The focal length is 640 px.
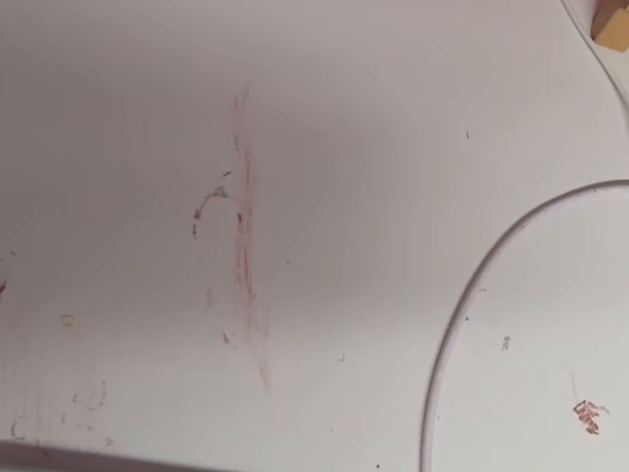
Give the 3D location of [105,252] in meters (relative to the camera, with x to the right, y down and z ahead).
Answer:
(-0.068, 0.006, 0.259)

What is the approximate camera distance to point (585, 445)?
0.26 metres

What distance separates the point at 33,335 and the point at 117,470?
5.1cm

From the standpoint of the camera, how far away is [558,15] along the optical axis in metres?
0.30

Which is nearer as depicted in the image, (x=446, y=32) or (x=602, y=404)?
(x=602, y=404)

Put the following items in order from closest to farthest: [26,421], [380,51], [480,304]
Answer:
[26,421]
[480,304]
[380,51]

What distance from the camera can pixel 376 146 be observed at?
0.28 meters

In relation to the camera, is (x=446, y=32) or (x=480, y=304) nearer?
(x=480, y=304)

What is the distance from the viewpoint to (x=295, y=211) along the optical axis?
0.881ft

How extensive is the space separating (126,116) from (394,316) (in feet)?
0.40

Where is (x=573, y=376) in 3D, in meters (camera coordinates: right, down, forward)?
(0.114, 0.059, 0.263)

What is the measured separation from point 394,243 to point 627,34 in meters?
0.16

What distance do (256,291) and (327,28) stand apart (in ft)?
0.36

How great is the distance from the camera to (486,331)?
26.4 cm

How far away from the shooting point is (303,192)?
270 mm

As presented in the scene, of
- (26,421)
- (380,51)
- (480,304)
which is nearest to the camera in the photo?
(26,421)

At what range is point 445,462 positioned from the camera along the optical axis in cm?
25.1

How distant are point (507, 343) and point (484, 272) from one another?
3.1 cm

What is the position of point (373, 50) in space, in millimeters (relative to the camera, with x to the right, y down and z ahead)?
(28, -76, 288)

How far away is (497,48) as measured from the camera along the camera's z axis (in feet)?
0.97

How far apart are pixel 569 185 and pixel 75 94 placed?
7.94 inches

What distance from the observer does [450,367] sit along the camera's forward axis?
0.26m

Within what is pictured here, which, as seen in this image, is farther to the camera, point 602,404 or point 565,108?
point 565,108
